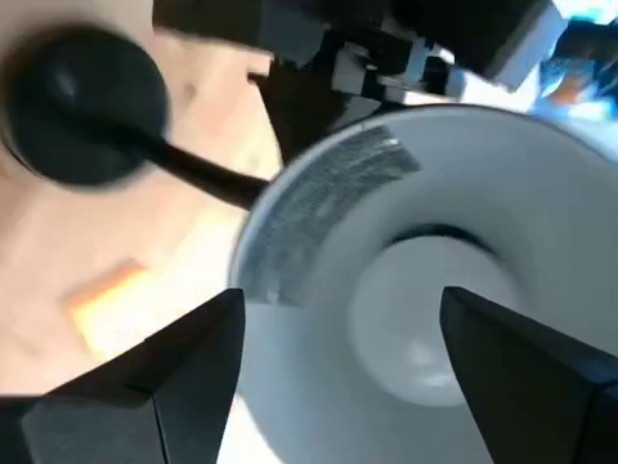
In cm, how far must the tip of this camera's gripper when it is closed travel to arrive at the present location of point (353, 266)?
6.4

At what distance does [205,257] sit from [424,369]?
36.6cm

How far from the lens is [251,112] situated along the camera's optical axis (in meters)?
0.464

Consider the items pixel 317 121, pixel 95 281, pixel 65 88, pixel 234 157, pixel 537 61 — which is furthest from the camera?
pixel 234 157

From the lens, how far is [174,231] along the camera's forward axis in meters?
0.439

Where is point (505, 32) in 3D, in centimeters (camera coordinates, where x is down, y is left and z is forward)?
(-7.1, -7.0, 14.8)

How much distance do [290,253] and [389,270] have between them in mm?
45

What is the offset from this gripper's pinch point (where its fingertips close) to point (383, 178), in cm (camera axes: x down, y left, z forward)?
(-3.8, -1.7, 4.5)

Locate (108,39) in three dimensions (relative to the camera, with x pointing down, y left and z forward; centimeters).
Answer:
(-14.7, 15.3, 31.5)

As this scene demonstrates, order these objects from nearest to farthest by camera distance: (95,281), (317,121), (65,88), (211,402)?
(211,402)
(317,121)
(65,88)
(95,281)

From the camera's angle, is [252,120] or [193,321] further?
[252,120]

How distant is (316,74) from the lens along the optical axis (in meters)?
0.183

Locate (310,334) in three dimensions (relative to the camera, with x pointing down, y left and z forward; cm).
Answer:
(4.0, -0.1, 16.2)

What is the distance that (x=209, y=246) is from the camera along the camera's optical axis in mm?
483

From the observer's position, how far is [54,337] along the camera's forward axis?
378 mm

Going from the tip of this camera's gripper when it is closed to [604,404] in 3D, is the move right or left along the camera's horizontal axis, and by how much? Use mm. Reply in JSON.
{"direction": "right", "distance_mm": 30}

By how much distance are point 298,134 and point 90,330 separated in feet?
1.062

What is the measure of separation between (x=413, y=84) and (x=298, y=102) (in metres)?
0.065

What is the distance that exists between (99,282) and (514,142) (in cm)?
38.3

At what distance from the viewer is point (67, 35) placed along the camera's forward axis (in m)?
0.300

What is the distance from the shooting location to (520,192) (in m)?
0.142

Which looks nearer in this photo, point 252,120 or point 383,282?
point 383,282

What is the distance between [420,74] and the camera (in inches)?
8.26

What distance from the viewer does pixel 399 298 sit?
166 mm

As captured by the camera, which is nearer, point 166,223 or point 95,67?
point 95,67

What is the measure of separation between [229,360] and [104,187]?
0.314 metres

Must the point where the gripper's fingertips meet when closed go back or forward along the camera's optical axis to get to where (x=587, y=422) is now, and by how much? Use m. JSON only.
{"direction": "back", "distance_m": 0.051}
